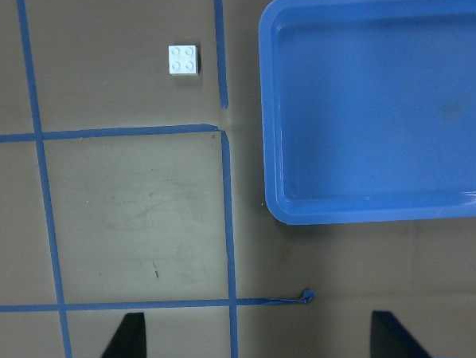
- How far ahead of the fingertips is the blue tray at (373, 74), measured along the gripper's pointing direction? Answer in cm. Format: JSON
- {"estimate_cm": 31.2}
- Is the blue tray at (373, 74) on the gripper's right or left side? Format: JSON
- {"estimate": "right"}
